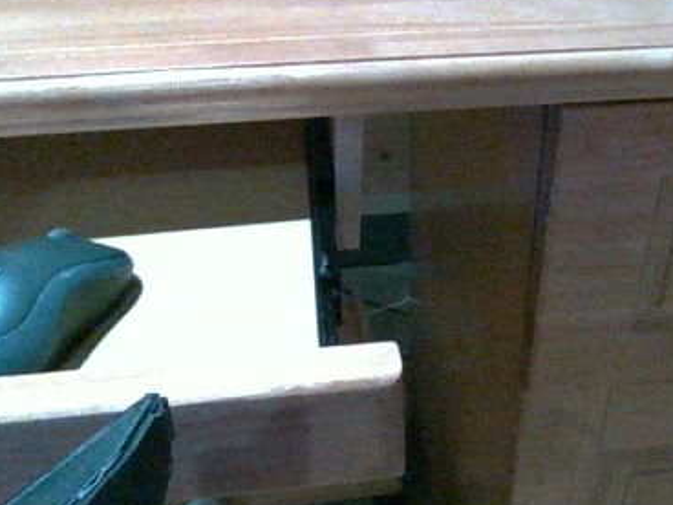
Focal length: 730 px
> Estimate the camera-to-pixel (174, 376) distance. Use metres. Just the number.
0.231
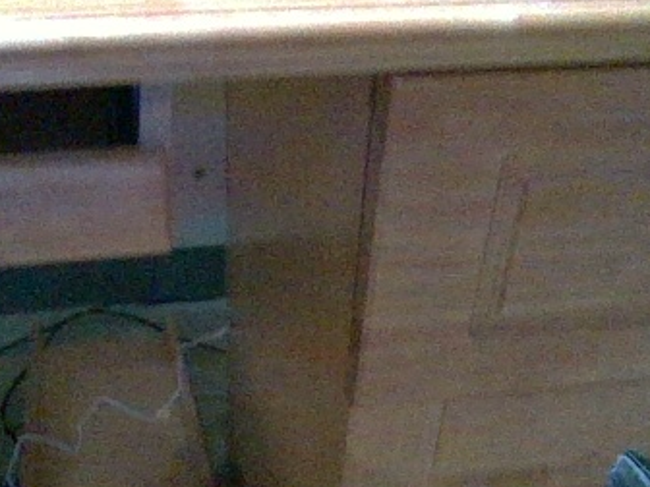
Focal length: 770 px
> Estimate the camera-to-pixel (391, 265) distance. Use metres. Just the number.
0.414
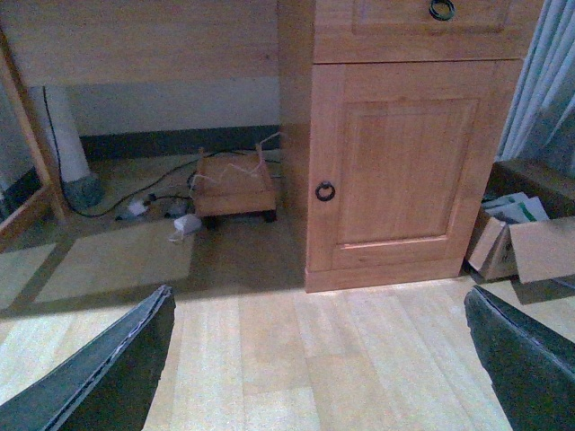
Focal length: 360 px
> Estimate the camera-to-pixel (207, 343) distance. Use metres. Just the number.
0.774
